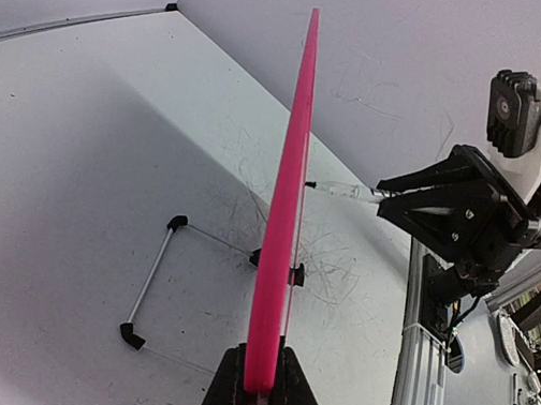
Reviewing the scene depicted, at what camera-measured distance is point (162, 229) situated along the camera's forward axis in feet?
1.223

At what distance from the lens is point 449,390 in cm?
51.0

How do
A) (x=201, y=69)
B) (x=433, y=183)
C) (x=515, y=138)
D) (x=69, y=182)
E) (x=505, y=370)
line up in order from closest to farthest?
(x=515, y=138) → (x=433, y=183) → (x=69, y=182) → (x=201, y=69) → (x=505, y=370)

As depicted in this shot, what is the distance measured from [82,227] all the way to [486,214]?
33.8 cm

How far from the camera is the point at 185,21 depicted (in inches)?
26.86

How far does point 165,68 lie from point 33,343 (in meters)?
0.457

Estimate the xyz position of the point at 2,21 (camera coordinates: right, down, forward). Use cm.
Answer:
(-37.1, -24.2, 36.5)

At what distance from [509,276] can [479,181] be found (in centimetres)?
72.7

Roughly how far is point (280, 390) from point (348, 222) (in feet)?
1.830

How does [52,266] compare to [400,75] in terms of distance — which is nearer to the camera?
[52,266]

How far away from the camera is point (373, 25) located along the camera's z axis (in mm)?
621

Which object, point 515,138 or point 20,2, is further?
point 20,2

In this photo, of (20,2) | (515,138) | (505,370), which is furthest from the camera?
(505,370)

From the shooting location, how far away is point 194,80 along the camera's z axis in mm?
577

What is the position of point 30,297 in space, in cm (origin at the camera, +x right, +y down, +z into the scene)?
(-19.2, 8.0, 24.5)

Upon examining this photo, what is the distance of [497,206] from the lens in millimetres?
220

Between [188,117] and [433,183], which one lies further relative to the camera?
[188,117]

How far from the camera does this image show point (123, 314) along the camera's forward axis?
0.294 metres

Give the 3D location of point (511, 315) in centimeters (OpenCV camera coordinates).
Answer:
(83.7, 40.9, 104.9)

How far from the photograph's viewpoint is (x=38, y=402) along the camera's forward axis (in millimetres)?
204

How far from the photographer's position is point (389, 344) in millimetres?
491

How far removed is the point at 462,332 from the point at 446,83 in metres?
0.496

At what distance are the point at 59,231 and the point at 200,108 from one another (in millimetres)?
312
